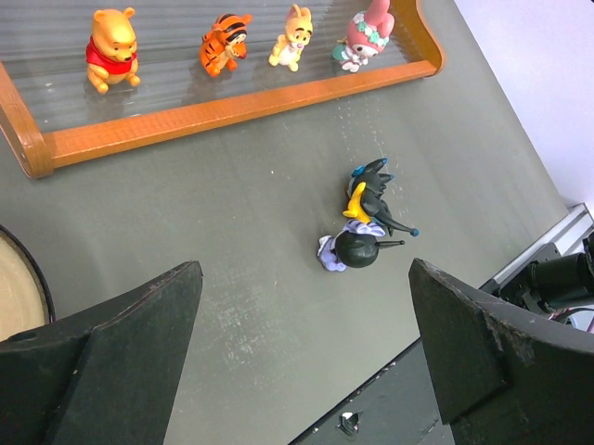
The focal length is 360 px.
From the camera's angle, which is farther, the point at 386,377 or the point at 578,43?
the point at 578,43

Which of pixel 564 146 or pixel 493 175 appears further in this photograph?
pixel 564 146

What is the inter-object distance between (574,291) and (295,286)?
351 mm

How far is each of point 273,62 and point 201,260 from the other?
0.643ft

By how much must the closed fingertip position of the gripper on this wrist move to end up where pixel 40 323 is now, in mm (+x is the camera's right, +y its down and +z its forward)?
(-110, 23, 1)

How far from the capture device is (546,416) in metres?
0.066

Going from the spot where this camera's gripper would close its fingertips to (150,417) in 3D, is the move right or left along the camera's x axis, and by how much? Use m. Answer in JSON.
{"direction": "left", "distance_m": 0.044}

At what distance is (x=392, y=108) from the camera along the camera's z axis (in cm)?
44.8

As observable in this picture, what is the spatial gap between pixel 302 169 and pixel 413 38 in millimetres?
303

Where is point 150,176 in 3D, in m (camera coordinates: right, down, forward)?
(-0.107, -0.033, 0.257)

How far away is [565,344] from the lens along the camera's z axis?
6.4 centimetres

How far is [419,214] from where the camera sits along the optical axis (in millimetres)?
404

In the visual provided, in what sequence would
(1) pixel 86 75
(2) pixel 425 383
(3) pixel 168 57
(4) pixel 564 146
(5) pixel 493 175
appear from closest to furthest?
(1) pixel 86 75 < (3) pixel 168 57 < (2) pixel 425 383 < (5) pixel 493 175 < (4) pixel 564 146

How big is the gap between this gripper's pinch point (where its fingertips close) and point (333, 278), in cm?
16.9

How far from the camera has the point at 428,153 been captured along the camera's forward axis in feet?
1.497

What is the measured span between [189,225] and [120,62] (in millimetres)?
114

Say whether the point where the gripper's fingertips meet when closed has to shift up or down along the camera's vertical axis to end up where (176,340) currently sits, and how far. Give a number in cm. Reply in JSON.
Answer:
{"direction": "down", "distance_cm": 2.1}

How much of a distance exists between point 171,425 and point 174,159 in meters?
0.179

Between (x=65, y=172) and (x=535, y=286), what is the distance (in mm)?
508

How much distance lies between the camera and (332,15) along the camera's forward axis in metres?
0.440

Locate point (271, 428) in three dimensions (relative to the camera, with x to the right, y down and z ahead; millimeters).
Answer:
(-20, 139, 243)

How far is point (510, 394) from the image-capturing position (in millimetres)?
76

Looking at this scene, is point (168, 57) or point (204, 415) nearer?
point (204, 415)

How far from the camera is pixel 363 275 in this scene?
332 mm

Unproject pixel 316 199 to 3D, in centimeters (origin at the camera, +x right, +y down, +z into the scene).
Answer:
(1.3, -2.1, 33.2)

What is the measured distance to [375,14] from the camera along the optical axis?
0.338 metres

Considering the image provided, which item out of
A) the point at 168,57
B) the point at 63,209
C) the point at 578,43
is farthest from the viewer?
the point at 578,43
